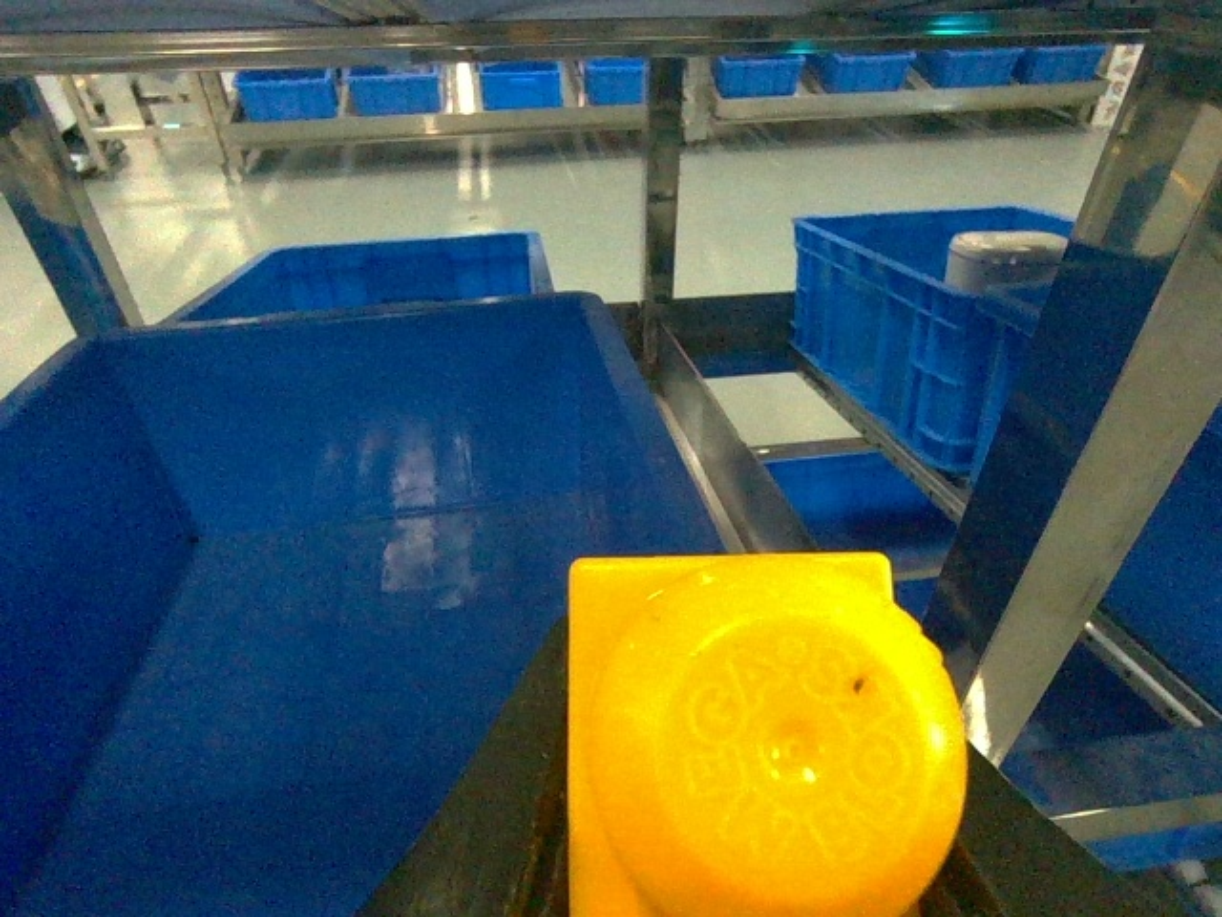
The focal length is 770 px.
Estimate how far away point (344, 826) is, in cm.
39.8
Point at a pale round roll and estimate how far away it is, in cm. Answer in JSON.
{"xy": [1003, 258], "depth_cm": 83.2}
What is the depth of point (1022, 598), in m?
0.26
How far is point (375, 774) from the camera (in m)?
0.42
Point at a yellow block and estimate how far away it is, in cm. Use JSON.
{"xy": [762, 738], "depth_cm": 6.1}
